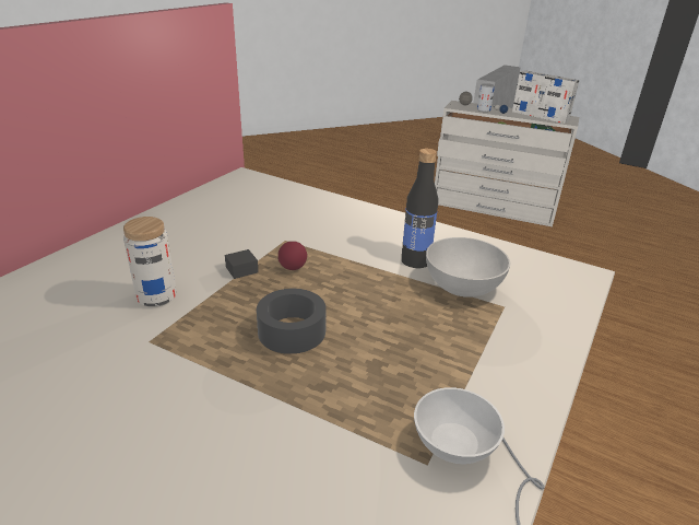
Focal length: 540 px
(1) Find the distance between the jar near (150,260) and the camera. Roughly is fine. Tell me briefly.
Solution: Depth: 88 cm.
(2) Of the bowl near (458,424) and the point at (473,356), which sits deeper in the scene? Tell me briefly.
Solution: The point at (473,356).
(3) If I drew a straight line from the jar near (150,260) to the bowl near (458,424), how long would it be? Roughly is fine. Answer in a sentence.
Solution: It comes to 54 cm.
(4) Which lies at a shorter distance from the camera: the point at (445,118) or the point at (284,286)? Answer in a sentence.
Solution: That's the point at (284,286).
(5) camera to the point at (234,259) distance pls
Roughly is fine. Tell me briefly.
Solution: About 102 cm.
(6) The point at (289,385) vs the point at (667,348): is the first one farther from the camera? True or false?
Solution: false
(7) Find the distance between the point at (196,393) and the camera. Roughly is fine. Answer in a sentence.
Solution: I'd estimate 76 cm.
